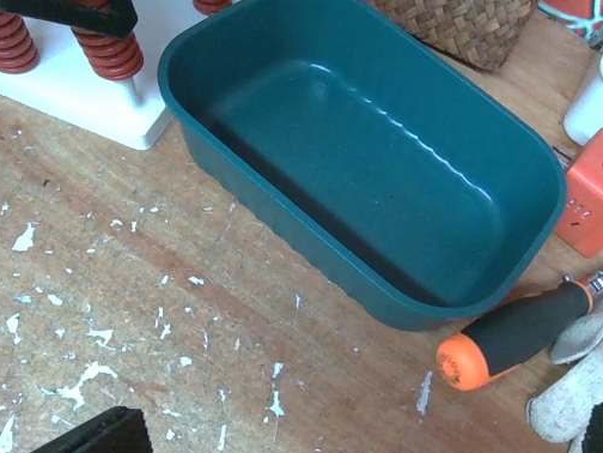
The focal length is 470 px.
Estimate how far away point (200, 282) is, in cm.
28.3
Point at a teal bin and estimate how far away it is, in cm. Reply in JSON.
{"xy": [412, 189], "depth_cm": 34.3}
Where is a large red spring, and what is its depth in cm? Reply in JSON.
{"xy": [11, 52], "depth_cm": 28.5}
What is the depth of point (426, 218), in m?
0.335
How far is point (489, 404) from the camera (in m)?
0.291
